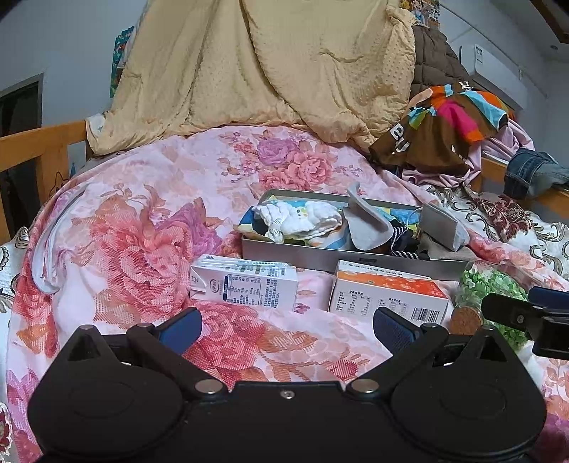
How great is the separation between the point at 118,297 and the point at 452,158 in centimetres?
77.9

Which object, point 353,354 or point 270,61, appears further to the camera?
point 270,61

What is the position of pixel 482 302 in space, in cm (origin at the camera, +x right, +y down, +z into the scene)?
(13.8, 4.0, 14.9)

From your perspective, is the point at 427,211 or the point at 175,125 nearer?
the point at 427,211

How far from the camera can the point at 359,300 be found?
26.0 centimetres

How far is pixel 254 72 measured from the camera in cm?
84.5

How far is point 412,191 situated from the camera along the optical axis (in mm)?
643

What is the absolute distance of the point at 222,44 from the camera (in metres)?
0.777

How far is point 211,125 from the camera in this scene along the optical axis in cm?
74.3

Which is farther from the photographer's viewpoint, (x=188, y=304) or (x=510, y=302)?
(x=188, y=304)

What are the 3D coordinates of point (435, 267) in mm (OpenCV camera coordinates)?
(206, 31, 331)

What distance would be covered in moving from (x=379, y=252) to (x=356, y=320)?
120 millimetres

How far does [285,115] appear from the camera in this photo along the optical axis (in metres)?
0.801

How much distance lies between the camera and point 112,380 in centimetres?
5.1

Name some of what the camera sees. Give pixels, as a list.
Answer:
- glass jar (485, 283)

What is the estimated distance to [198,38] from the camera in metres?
0.786

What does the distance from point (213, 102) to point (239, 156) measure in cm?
26.3

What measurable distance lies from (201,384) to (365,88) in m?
1.084
